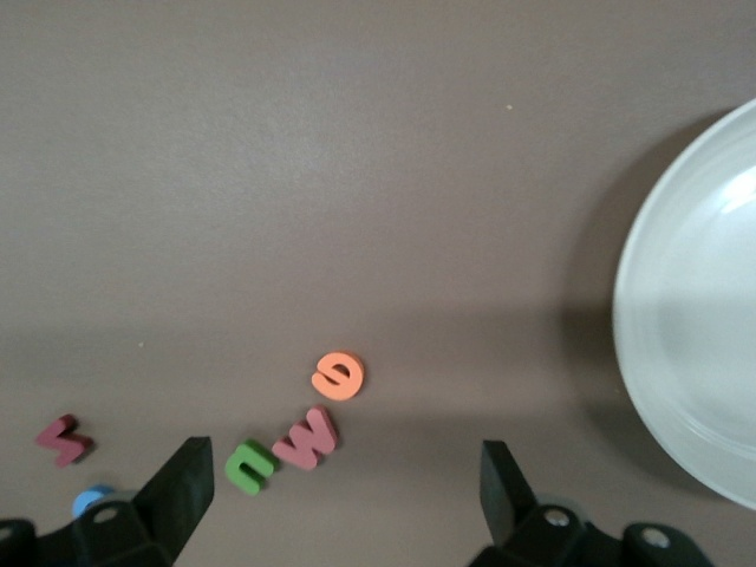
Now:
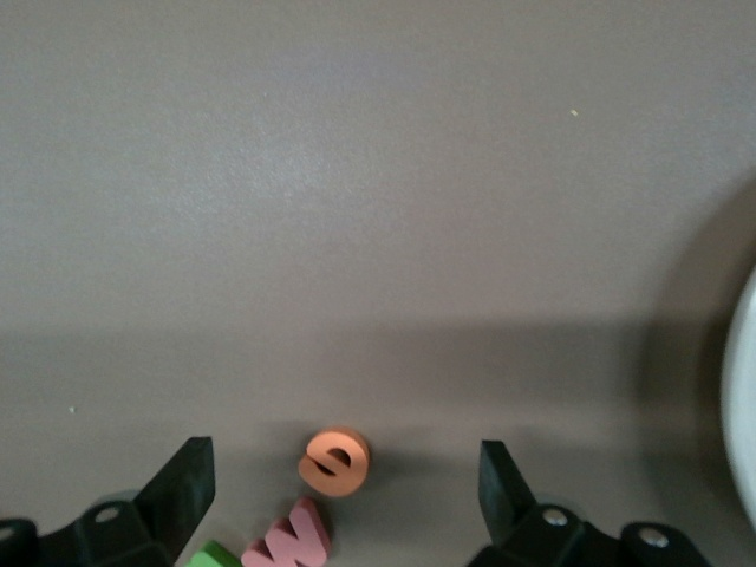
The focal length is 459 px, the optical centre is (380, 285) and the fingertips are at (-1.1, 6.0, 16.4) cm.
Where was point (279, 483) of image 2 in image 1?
[297, 394]
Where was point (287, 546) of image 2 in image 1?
[305, 438]
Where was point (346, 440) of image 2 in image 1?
[346, 358]
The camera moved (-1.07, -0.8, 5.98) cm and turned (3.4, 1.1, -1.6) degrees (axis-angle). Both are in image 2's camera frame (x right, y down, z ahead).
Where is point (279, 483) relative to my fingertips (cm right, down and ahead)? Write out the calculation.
Same point in image 1: (297, 394)
Lens distortion: small
Without the rotation = (297, 394) rotated by (-3.4, -1.1, 1.6) degrees = (283, 421)
Disparity in y = 421 − 483 = -62 px
Pixels from centre = 421 − 285 = 136 px
Depth = (focal length × move down − pixels from centre × move ahead) ÷ disparity = (459 × (-0.8) − 136 × 5.98) ÷ (-62) = (-367.2 − 813.28) ÷ (-62) = -1180.48 ÷ (-62) = 19.0 cm
Right of the camera = (x − centre x) × depth ÷ focal length = (279 − 380) × 19.0 ÷ 459 = -4.2 cm
Down from the camera = (y − centre y) × depth ÷ focal length = (483 − 285) × 19.0 ÷ 459 = 8.2 cm
From the fingertips = (right, down, depth) − fingertips = (-4.2, 8.2, 19.0) − (-1.1, 6.0, 16.4) = (-3.1, 2.2, 2.6) cm
Would the fingertips close on that exact spot? no
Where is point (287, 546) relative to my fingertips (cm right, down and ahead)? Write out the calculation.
Same point in image 1: (305, 438)
Lens distortion: small
Without the rotation = (305, 438) rotated by (-3.4, -1.1, 1.6) degrees = (289, 467)
Disparity in y = 467 − 546 = -79 px
Pixels from centre = 467 − 285 = 182 px
Depth = (focal length × move down − pixels from centre × move ahead) ÷ disparity = (459 × (-0.8) − 182 × 5.98) ÷ (-79) = (-367.2 − 1088.36) ÷ (-79) = -1455.56 ÷ (-79) = 18.4 cm
Right of the camera = (x − centre x) × depth ÷ focal length = (287 − 380) × 18.4 ÷ 459 = -3.7 cm
Down from the camera = (y − centre y) × depth ÷ focal length = (546 − 285) × 18.4 ÷ 459 = 10.5 cm
From the fingertips = (right, down, depth) − fingertips = (-3.7, 10.5, 18.4) − (-1.1, 6.0, 16.4) = (-2.6, 4.5, 2.0) cm
Would the fingertips close on that exact spot? no
